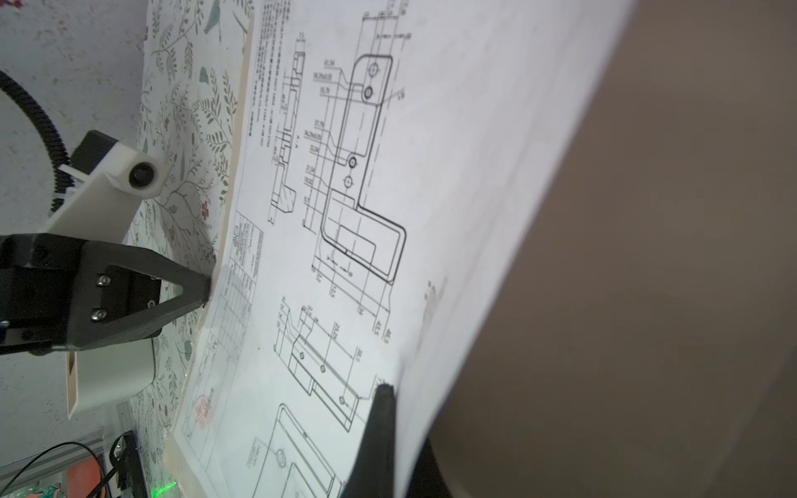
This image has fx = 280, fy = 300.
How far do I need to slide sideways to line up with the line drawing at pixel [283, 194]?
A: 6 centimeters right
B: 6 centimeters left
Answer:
B
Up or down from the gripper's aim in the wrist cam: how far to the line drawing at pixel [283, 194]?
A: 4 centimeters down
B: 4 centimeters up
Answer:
B
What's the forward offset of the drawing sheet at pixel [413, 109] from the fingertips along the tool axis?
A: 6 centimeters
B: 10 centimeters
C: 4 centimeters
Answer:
C
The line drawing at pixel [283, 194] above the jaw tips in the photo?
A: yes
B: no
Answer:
A
